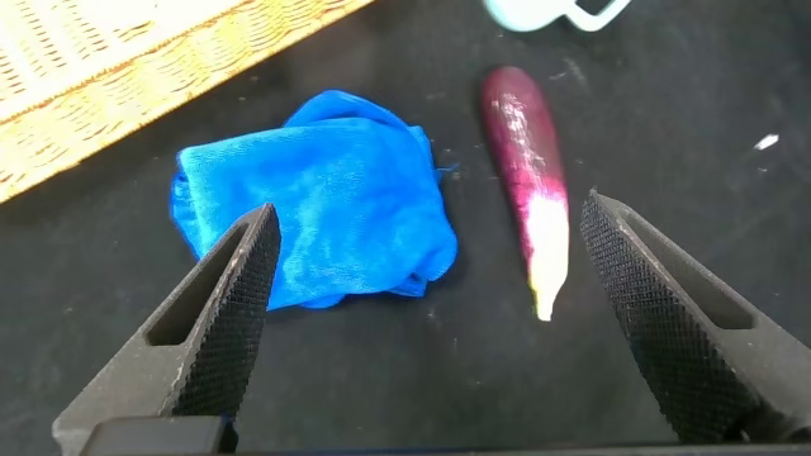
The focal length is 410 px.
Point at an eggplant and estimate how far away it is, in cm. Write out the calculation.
Position in the image: (526, 151)
Edge pixels: (503, 68), (563, 284)
Size in pixels = sqrt((563 - 503)**2 + (284 - 68)**2) = 224 px
True size ~ 15.1 cm
Depth = focal length * true size / size in pixels = 410 * 15.1 / 224 = 27.6 cm
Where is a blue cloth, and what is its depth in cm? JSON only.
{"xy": [317, 217], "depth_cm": 23.2}
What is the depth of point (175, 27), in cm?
22.5
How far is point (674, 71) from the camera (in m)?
0.328
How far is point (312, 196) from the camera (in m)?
0.232
